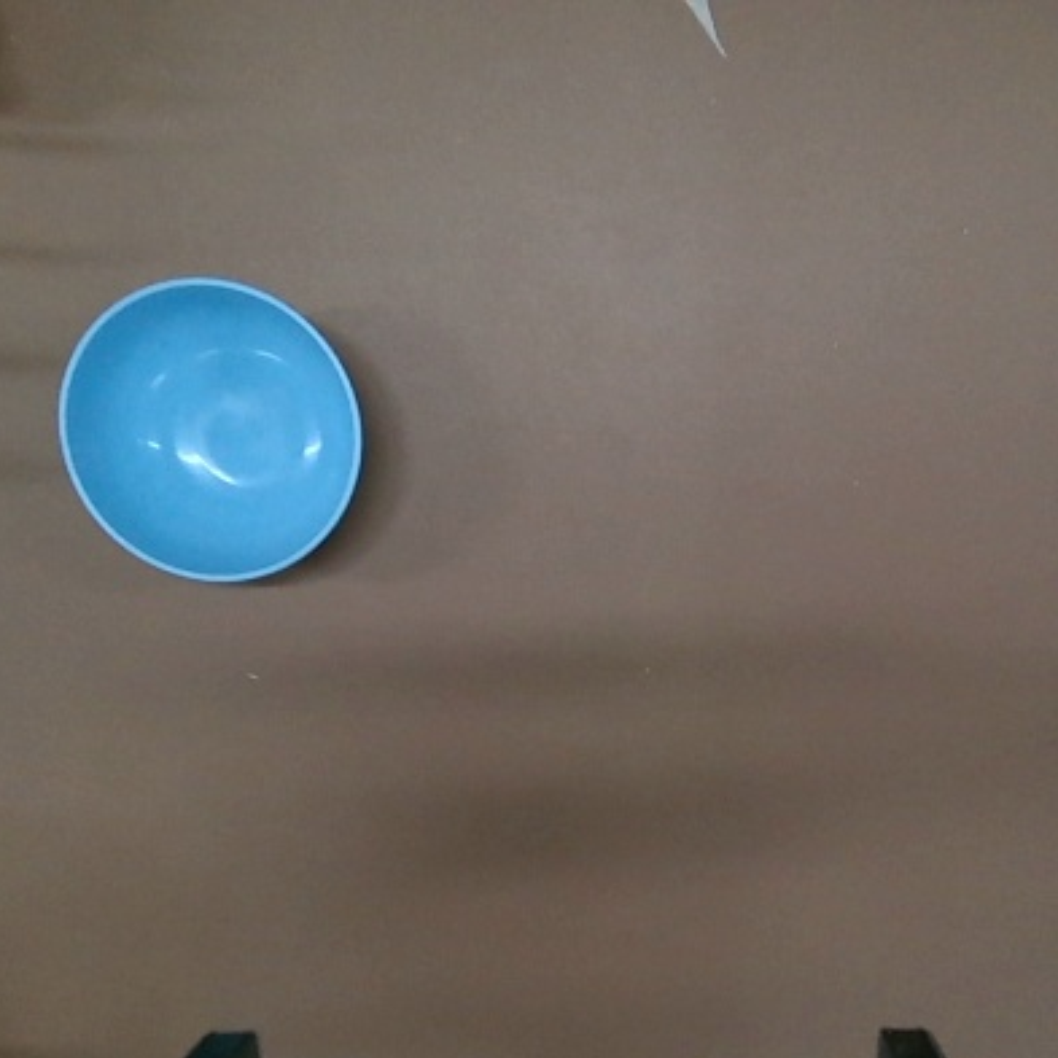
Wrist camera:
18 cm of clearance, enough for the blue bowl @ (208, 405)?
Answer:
yes
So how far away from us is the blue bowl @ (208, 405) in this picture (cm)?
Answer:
Looks like 50.3 cm.
